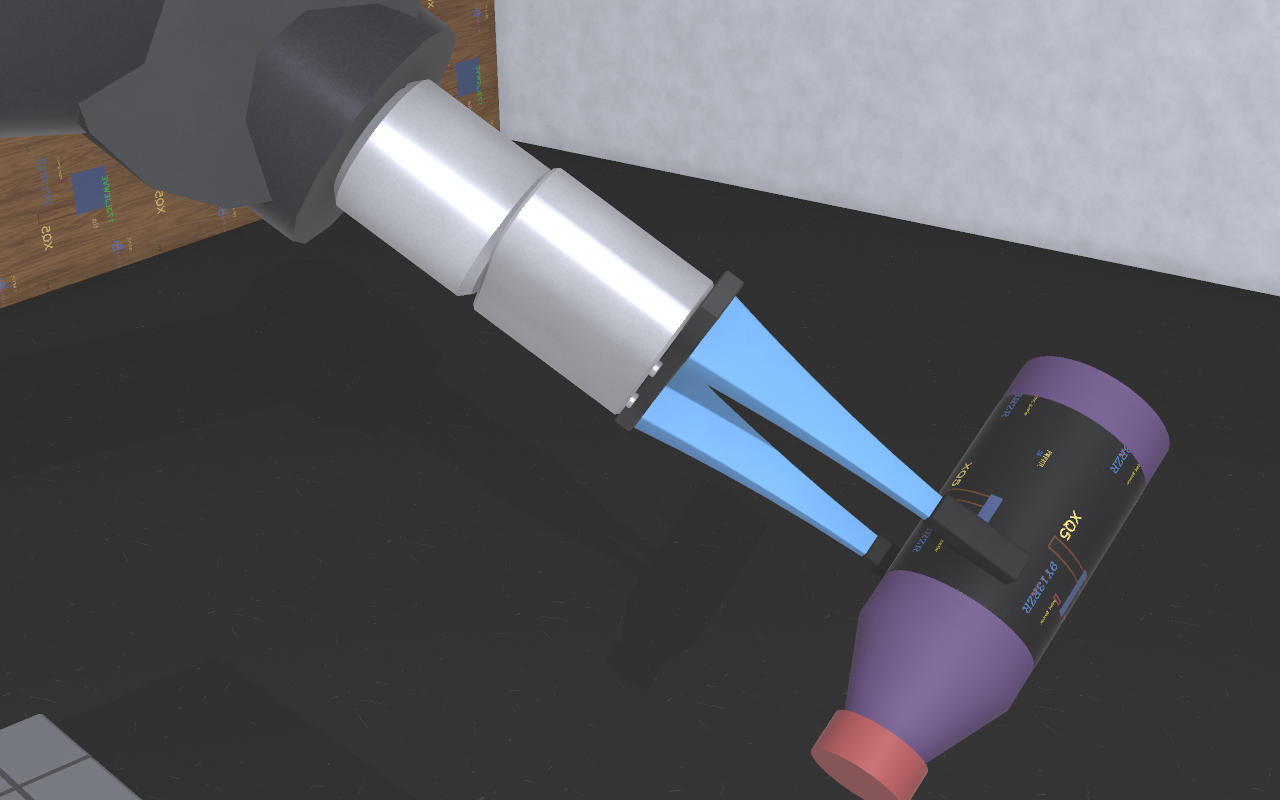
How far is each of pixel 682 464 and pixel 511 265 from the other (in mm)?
2134

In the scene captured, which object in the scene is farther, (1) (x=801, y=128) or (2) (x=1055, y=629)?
(1) (x=801, y=128)

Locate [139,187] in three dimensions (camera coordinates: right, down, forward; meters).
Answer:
(-0.919, -0.390, 3.435)

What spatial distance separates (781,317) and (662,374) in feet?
8.652

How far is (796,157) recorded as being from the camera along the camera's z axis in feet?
12.261

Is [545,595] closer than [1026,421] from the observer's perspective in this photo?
No

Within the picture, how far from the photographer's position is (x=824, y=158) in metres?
3.697

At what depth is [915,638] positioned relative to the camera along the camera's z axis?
0.511 metres

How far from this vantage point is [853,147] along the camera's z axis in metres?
3.647

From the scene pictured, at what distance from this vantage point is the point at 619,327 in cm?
50.6

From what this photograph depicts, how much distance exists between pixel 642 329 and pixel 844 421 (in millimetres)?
61

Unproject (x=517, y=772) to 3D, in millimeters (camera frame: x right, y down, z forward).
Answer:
(-128, 390, 1961)

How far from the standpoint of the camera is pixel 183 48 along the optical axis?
1.606 ft

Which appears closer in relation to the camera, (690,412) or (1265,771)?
(690,412)

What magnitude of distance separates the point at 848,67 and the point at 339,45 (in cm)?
317.6

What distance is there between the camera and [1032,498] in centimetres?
52.4

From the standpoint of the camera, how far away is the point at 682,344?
50.9cm

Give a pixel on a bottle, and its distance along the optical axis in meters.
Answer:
(960, 616), 0.511 meters
